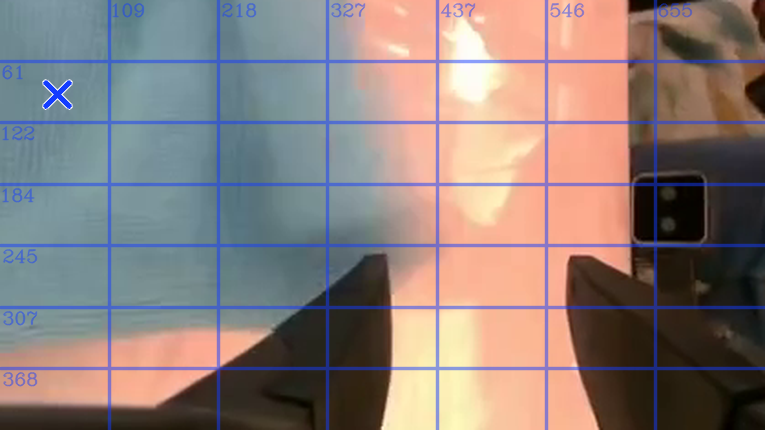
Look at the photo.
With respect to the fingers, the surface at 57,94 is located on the left.
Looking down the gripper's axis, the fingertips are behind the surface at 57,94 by 0.04 metres.
